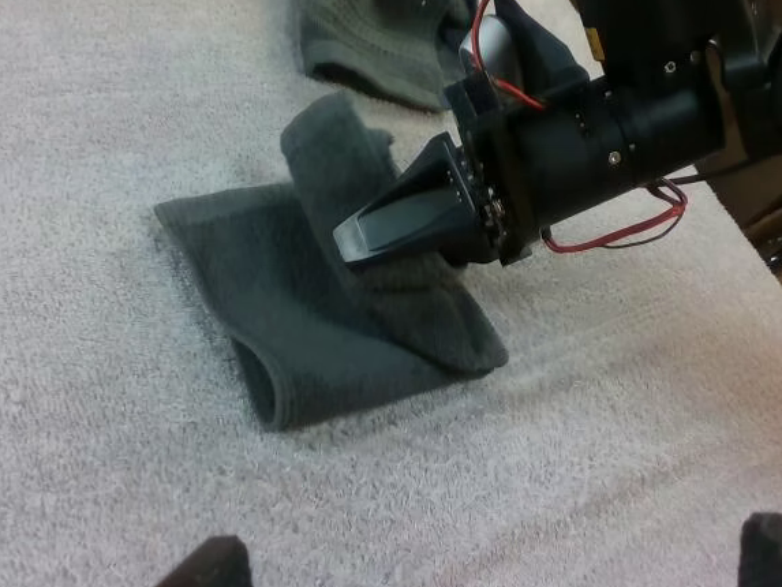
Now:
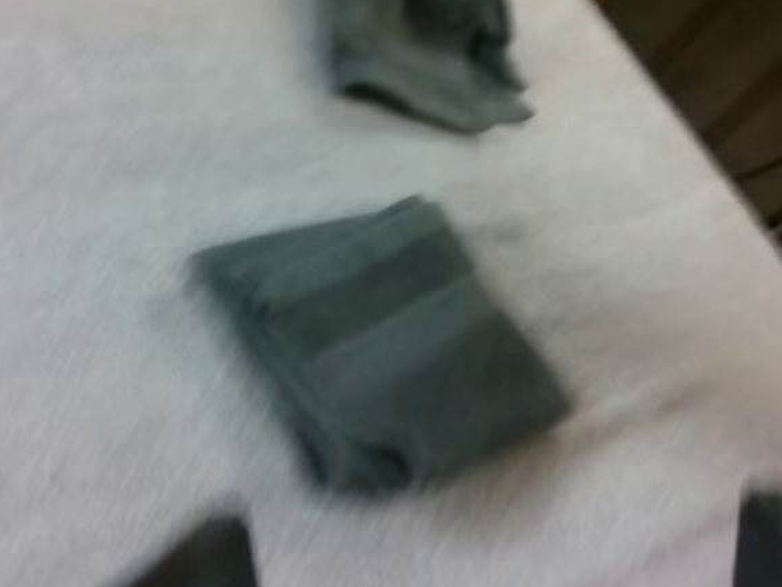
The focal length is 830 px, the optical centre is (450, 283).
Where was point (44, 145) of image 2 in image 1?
[27, 116]
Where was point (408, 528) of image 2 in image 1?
[356, 462]
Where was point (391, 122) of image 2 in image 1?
[358, 100]
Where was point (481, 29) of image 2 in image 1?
[448, 14]
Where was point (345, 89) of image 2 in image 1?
[314, 68]
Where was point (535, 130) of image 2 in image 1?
hidden
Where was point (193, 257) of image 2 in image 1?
[161, 217]
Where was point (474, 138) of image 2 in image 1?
[439, 117]
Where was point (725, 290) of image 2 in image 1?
[685, 260]
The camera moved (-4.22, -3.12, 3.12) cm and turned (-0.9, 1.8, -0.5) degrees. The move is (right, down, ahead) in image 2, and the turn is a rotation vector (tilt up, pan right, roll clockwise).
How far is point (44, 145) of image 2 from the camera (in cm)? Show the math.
In image 1: (27, 116)
Lens distortion: small
Corrected for the turn = (27, 116) rotated by (0.9, -1.8, 0.5) degrees = (-6, 96)
Disparity in x = -6 − 44 = -50 px
Pixels from centre = -6 − 450 = -456 px
Depth = (focal length × move right − pixels from centre × move ahead) ÷ disparity = (830 × (-4.22) − (-456) × 3.12) ÷ (-50) = (-3502.6 − (-1422.72)) ÷ (-50) = -2079.88 ÷ (-50) = 41.6 cm
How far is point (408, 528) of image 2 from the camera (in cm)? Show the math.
In image 1: (356, 462)
Lens distortion: small
Corrected for the turn = (356, 462) rotated by (0.9, -1.8, 0.5) degrees = (328, 448)
Disparity in x = 328 − 408 = -80 px
Pixels from centre = 328 − 450 = -122 px
Depth = (focal length × move right − pixels from centre × move ahead) ÷ disparity = (830 × (-4.22) − (-122) × 3.12) ÷ (-80) = (-3502.6 − (-380.64)) ÷ (-80) = -3121.96 ÷ (-80) = 39.0 cm
